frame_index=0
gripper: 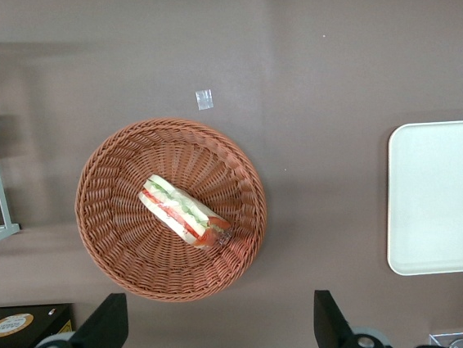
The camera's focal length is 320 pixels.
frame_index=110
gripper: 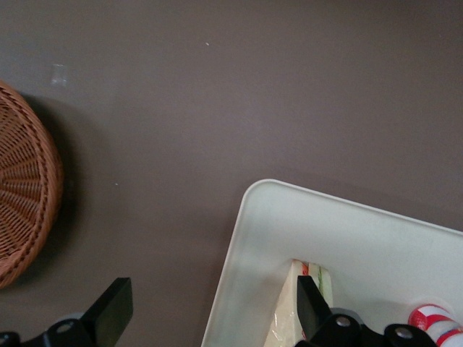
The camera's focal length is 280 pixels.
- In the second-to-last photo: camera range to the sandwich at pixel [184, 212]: 45 centimetres
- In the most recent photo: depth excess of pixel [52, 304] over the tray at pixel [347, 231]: 5 centimetres
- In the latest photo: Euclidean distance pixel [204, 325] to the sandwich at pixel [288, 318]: 11 centimetres
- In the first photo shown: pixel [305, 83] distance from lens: 51 centimetres
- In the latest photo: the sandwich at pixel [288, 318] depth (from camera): 34 centimetres
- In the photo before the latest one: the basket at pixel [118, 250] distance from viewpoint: 54 centimetres
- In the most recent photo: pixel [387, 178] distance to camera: 34 centimetres
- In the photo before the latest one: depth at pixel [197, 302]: 57 centimetres
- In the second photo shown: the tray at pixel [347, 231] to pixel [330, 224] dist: 2 centimetres
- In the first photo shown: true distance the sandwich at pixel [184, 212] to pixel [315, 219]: 23 centimetres
